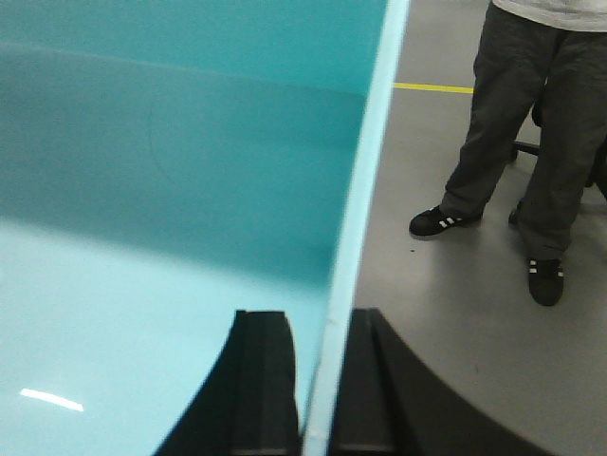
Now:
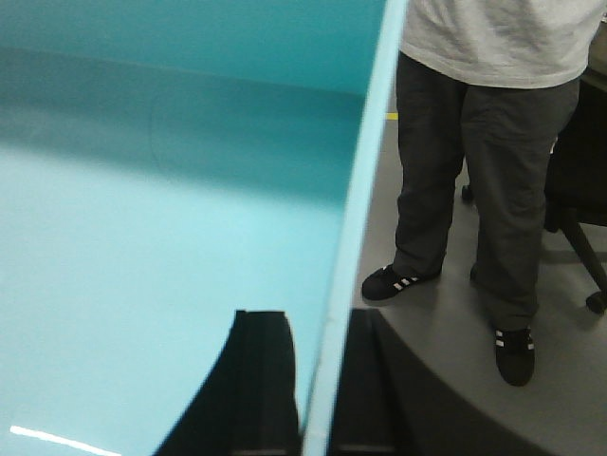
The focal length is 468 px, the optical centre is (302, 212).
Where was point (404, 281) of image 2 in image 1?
[449, 220]
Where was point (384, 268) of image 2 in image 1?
[431, 209]
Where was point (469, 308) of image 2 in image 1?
[508, 245]
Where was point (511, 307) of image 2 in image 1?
[550, 241]
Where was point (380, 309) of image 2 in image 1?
[423, 243]
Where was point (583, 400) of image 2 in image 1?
out of view
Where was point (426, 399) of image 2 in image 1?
on the gripper
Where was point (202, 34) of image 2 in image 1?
out of view
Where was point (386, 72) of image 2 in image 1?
moved
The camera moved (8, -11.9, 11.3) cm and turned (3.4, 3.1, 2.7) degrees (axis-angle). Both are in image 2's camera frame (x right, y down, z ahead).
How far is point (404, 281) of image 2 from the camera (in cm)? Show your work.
Same point in image 1: (449, 220)
Lens distortion: small
With the camera's turn undone = (449, 220) rotated by (-3.4, -3.1, -2.7) degrees = (423, 241)
Shift in y = 241 - 281 = -40 px
Pixels from centre = 241 - 212 = 29 px
Depth = (focal length * move down - pixels from centre * move ahead) / shift = (468 * (-11.9) - 29 * 11.3) / (-40) = (-5569.2 - 327.7) / (-40) = -5896.9 / (-40) = 147.4 cm
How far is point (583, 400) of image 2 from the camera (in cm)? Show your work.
Same point in image 1: out of view, so can't triangulate
Depth by eye ~ 119.6 cm
